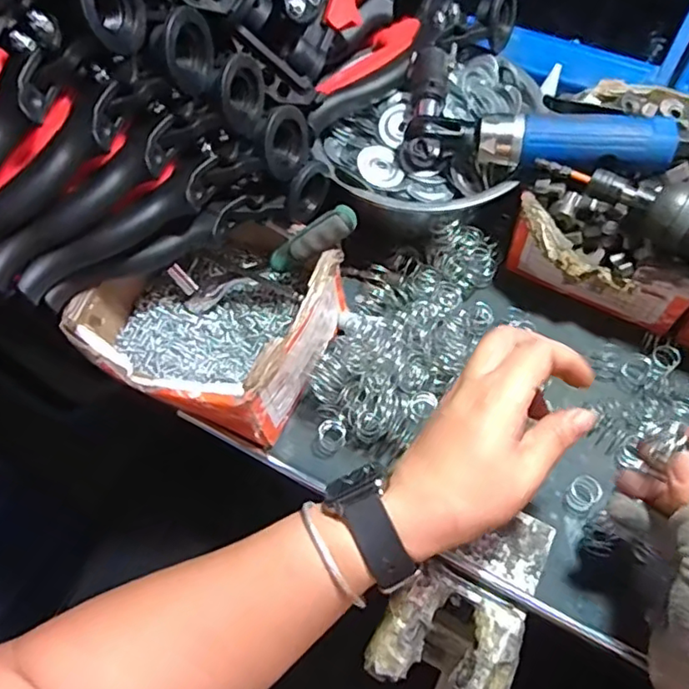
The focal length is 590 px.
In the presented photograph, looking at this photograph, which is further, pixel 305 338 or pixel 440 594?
pixel 305 338

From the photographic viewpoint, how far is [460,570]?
1.212 feet

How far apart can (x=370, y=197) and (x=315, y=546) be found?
25.1 cm

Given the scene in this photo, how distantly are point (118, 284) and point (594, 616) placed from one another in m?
0.379

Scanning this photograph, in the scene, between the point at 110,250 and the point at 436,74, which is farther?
the point at 436,74

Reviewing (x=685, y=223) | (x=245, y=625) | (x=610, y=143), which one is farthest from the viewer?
(x=610, y=143)

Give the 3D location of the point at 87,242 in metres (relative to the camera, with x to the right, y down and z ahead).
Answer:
(-0.157, -0.062, 0.359)

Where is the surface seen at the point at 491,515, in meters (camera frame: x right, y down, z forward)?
(0.073, 0.085, 0.291)

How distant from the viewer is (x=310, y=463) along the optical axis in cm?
40.9

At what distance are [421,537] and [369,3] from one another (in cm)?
41.0

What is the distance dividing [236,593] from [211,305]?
222 mm

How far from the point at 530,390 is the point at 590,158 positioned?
0.606 ft

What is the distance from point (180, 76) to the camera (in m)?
0.353

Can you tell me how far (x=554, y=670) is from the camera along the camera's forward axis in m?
0.593

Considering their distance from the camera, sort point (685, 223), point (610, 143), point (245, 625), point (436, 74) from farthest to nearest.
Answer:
point (436, 74), point (610, 143), point (685, 223), point (245, 625)

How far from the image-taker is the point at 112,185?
351 mm

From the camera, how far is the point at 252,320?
452 millimetres

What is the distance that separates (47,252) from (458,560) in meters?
0.315

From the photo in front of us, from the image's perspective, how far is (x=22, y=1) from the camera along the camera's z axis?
31.2 centimetres

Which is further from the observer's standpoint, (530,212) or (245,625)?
(530,212)

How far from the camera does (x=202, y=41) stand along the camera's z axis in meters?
0.355

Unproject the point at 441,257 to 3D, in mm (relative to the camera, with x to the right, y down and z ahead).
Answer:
(75, -67, 456)

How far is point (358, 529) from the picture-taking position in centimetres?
29.3
